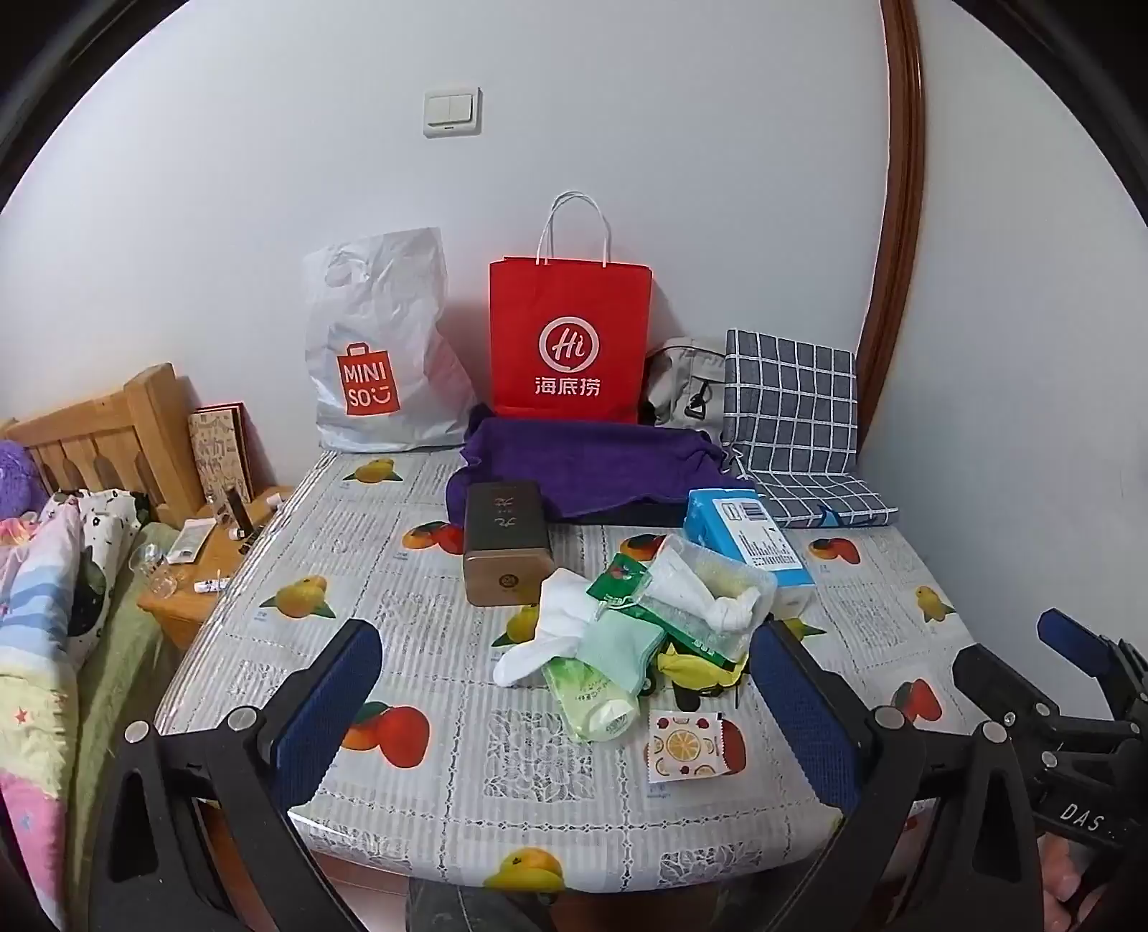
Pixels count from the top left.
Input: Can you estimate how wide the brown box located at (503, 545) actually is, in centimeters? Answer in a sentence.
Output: From the image, the width of the brown box located at (503, 545) is estimated at 7.8 cm.
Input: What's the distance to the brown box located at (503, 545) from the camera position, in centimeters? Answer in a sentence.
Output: From the viewpoint of this photo, the brown box located at (503, 545) is 38.8 cm away.
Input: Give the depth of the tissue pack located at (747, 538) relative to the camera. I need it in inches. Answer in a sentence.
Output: Along the camera's viewing axis, the tissue pack located at (747, 538) is 16.6 in out.
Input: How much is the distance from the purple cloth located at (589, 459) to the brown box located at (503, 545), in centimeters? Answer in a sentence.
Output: The straight-line distance between the purple cloth located at (589, 459) and the brown box located at (503, 545) is 28.0 cm.
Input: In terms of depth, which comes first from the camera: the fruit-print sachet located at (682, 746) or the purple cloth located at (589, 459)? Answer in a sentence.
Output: Checking the fruit-print sachet located at (682, 746) against the purple cloth located at (589, 459), the one with less depth is the fruit-print sachet.
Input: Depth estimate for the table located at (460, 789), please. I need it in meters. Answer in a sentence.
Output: From where the picture was taken, the table located at (460, 789) is about 0.257 m away.
